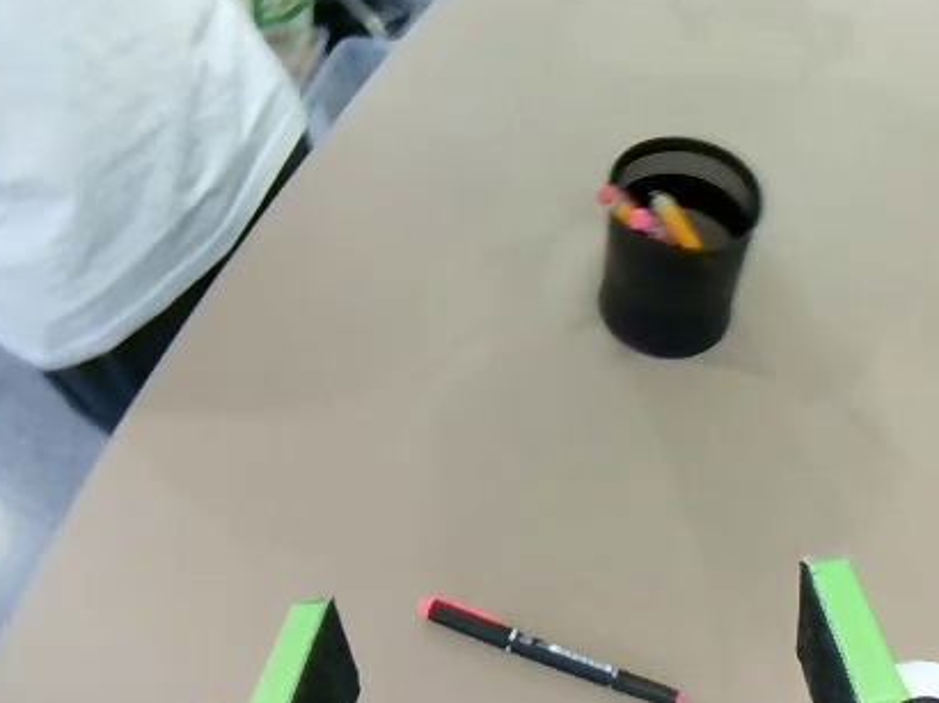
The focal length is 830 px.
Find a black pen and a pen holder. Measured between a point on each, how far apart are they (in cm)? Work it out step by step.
Black pen: at (436, 610), depth ≈ 39.8 cm
Pen holder: at (665, 296), depth ≈ 44.0 cm
Offset across the image ≈ 19.7 cm
Depth offset = 44.0 − 39.8 = 4.2 cm
Distance = √(offset across the image² + depth offset²) = √(19.7² + 4.2²) = 20.1 cm
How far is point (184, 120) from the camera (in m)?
0.599
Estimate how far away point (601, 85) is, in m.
0.617
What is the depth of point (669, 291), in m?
0.437
